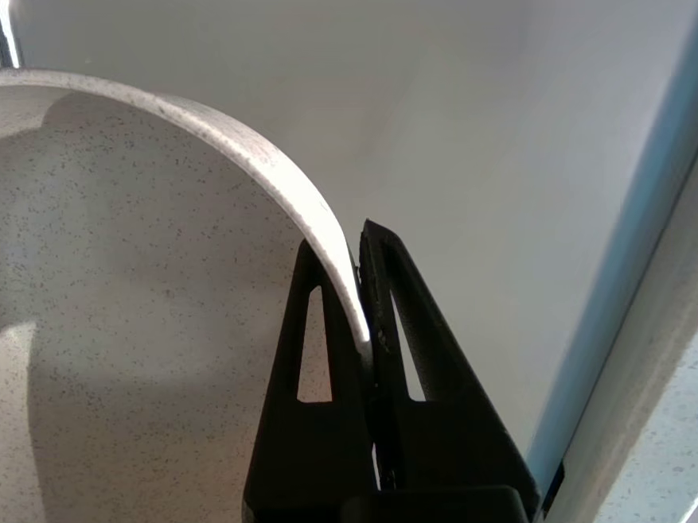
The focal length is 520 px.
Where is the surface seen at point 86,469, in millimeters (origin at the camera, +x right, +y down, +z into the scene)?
(-89, 71, 168)

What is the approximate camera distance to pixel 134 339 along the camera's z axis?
0.173 meters

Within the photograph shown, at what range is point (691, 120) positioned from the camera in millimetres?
217

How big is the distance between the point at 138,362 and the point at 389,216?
0.134 metres

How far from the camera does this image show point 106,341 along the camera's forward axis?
17.3 centimetres

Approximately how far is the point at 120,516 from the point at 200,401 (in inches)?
1.77

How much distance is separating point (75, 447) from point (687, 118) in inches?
10.40

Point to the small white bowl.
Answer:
(43, 292)

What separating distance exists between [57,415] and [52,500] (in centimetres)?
2.7

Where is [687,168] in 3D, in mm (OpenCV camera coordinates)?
(142, -39, 226)

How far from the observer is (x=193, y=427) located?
173 millimetres

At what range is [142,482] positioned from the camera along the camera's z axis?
0.554 ft

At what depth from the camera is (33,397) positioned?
168mm

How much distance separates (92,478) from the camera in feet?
0.549

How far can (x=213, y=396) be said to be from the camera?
172mm
